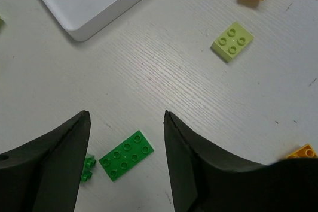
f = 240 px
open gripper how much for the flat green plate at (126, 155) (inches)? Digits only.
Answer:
1.2
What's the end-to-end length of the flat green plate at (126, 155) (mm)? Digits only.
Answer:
64
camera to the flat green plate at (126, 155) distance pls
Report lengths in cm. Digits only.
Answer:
28.6
